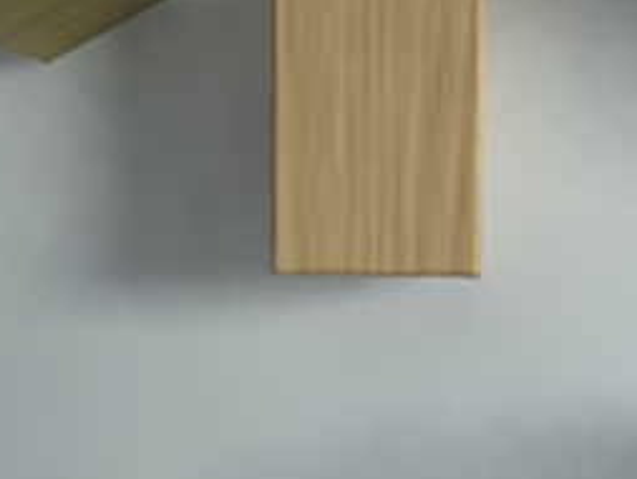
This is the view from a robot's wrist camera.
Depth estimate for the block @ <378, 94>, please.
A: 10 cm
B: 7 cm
A
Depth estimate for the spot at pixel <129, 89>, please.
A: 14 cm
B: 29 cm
A
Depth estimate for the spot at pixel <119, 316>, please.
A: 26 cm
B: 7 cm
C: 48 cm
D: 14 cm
D
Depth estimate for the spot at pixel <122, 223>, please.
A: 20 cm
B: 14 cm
B
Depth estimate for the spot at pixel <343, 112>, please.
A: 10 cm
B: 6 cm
A
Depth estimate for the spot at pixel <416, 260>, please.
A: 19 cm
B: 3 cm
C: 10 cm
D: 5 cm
C
